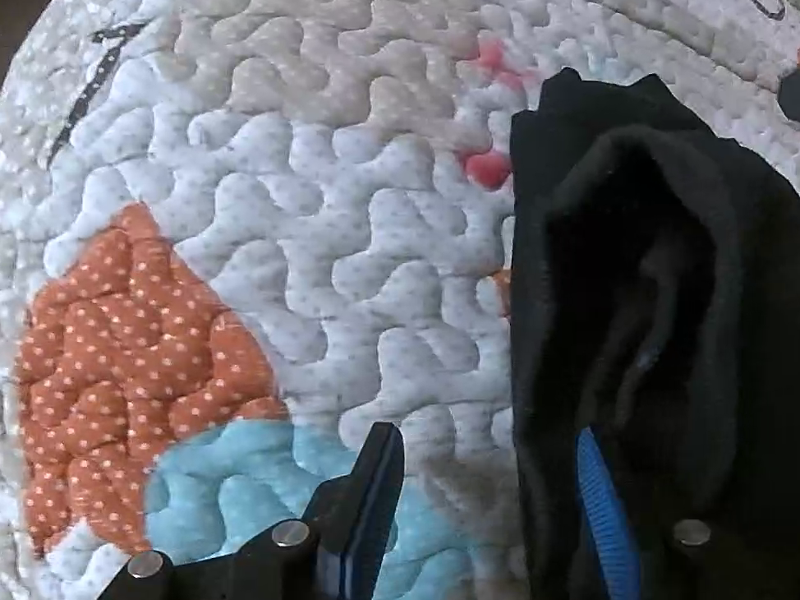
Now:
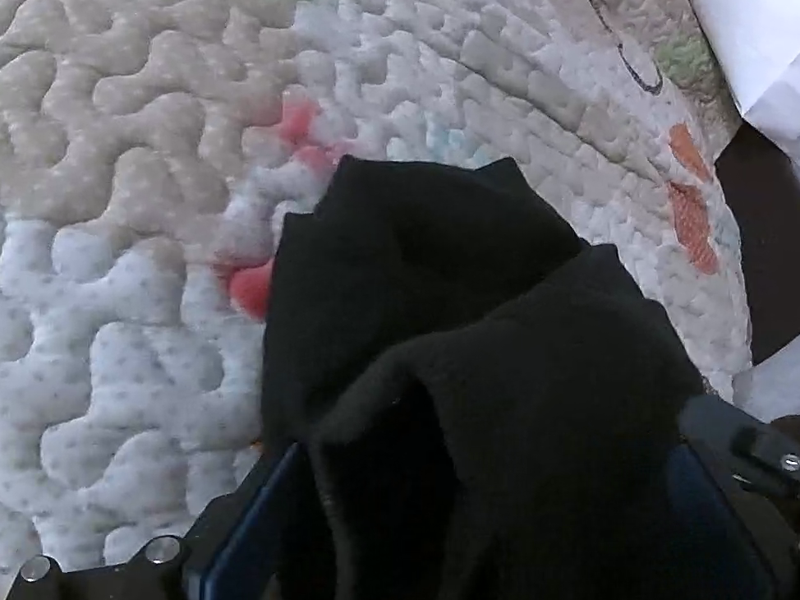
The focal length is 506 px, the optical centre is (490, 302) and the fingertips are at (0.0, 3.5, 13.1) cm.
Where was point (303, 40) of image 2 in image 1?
out of view
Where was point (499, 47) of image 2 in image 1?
out of view
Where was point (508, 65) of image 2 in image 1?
[643, 4]
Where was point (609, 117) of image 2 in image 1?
[737, 41]
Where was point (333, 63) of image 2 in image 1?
[508, 13]
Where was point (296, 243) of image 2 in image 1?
[527, 123]
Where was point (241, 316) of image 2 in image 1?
[476, 186]
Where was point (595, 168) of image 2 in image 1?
[731, 86]
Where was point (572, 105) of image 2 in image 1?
[702, 33]
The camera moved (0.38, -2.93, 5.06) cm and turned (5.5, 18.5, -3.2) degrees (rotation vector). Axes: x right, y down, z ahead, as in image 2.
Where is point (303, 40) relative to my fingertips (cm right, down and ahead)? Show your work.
In image 1: out of view, so can't triangulate
Depth: about 15.4 cm
Right of the camera: about -6.7 cm
Down from the camera: about -9.3 cm
Offset = (right, down, depth) - fingertips = (-6.7, -9.3, 15.4) - (0.0, 3.5, 13.1) = (-6.7, -12.8, 2.3) cm
If I closed now, would that point be between the fingertips? no
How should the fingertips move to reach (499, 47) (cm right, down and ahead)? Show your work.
In image 1: out of view, so can't triangulate
Depth: about 24.5 cm
Right of the camera: about 0.5 cm
Down from the camera: about -13.6 cm
Offset = (right, down, depth) - fingertips = (0.5, -13.6, 24.5) - (0.0, 3.5, 13.1) = (0.5, -17.1, 11.4) cm
If I closed now, would that point be between the fingertips? no
